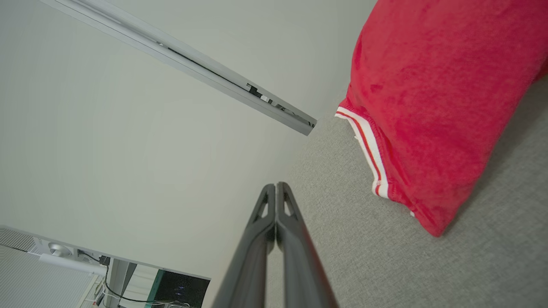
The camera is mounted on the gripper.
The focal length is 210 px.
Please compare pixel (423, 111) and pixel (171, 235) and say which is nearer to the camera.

pixel (423, 111)

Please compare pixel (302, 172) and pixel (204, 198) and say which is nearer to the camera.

pixel (302, 172)

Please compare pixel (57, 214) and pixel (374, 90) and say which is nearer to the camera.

pixel (374, 90)

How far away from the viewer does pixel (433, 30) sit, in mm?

approximately 161 millimetres

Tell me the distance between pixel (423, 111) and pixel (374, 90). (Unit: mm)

approximately 54 millimetres

